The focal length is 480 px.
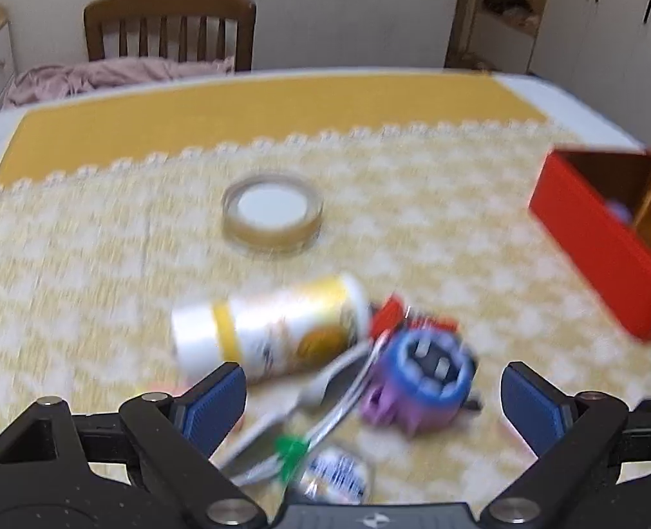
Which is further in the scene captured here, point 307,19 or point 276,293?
point 307,19

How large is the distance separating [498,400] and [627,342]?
12.8 cm

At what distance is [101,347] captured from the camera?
276 mm

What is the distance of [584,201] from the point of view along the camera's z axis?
33.8 cm

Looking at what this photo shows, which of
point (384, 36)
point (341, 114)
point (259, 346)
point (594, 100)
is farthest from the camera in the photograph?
point (594, 100)

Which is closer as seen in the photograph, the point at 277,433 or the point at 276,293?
the point at 277,433

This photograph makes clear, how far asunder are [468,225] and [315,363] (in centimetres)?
19.2

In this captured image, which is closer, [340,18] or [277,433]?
[277,433]

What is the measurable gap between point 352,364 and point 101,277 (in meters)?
0.194

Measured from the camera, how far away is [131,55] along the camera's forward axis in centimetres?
107.7

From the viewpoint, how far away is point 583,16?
2.022 metres

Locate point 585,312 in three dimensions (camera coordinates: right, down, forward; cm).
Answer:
(19.4, 3.7, 32.5)

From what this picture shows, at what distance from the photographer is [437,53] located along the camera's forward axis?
1416 mm

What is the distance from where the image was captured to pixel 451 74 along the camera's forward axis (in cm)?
66.7

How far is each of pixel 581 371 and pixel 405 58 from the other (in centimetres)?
131.9

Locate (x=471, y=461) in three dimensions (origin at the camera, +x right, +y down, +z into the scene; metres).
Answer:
(0.077, 0.107, 0.237)

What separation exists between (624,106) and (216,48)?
77.77 inches

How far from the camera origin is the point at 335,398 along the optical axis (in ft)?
0.857

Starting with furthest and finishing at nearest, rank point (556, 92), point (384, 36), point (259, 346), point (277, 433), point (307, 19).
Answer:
point (384, 36) > point (307, 19) > point (556, 92) > point (259, 346) > point (277, 433)

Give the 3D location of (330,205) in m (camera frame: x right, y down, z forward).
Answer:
(0.004, -0.049, 0.398)

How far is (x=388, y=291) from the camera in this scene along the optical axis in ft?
1.085

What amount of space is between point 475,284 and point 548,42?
2623mm

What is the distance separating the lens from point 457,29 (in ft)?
9.670
